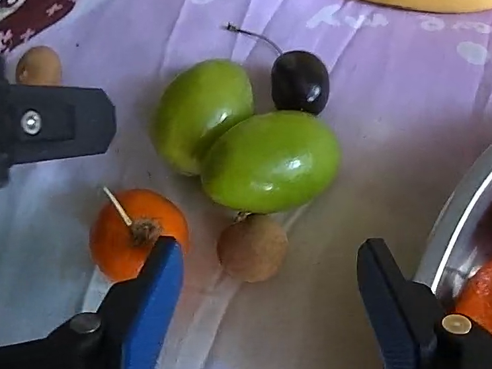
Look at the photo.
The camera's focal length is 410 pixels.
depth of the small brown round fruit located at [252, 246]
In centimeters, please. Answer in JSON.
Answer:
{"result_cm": 13.7}
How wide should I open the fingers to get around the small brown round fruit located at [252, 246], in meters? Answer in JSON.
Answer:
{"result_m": 0.025}
